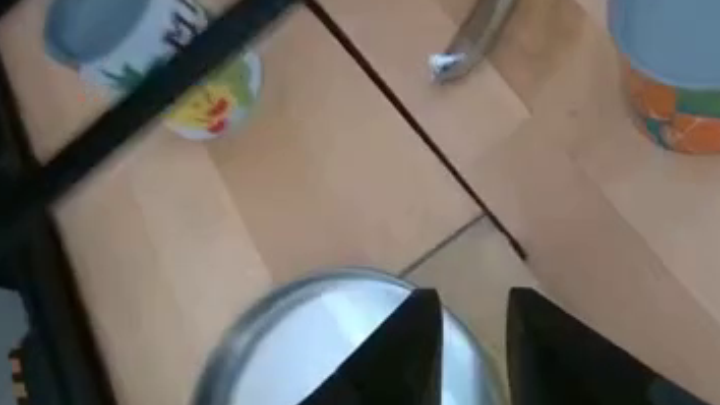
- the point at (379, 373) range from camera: 7.4 cm
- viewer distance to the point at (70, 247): 37.5 cm
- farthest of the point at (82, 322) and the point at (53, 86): The point at (53, 86)
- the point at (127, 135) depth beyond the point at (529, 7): 8.4 cm
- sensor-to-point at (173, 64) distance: 30.7 cm
